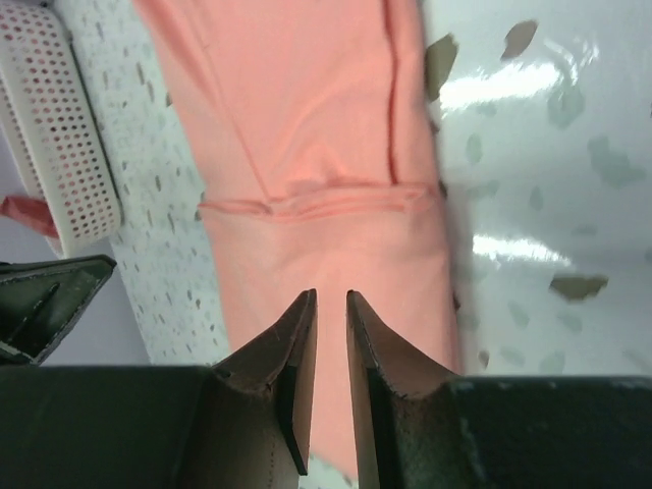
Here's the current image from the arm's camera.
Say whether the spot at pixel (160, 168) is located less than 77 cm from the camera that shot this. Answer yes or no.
Yes.
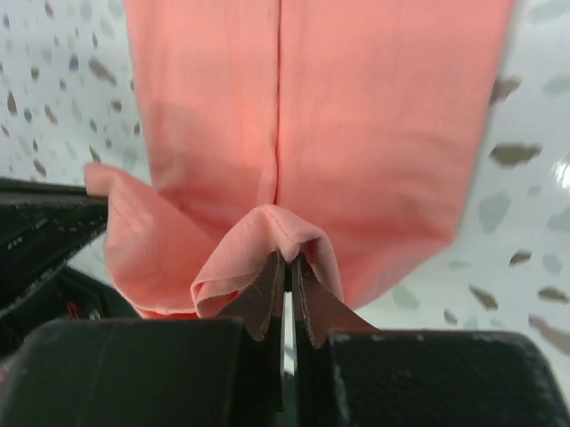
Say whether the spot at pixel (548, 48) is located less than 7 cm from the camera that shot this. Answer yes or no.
No.
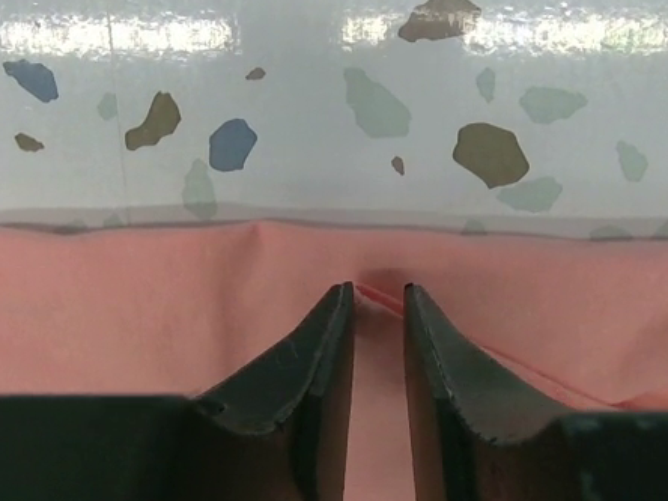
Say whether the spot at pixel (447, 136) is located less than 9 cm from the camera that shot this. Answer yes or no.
No.
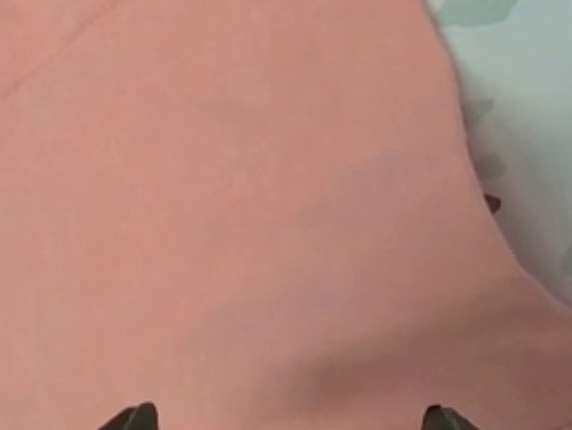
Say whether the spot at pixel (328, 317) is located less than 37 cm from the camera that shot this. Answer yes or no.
Yes.
